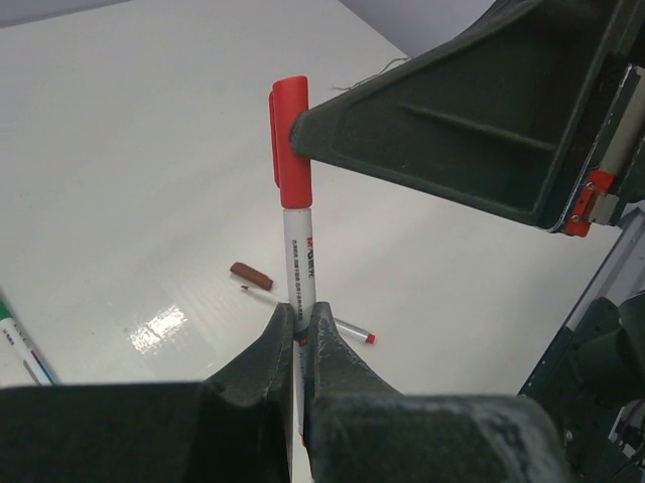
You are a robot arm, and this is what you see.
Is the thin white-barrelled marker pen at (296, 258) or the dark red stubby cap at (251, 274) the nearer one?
the thin white-barrelled marker pen
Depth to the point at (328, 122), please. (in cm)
12.1 cm
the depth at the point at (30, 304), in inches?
12.7 in
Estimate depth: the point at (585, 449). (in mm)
359 mm
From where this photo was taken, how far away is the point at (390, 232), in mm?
448 mm
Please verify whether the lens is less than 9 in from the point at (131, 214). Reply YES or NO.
NO
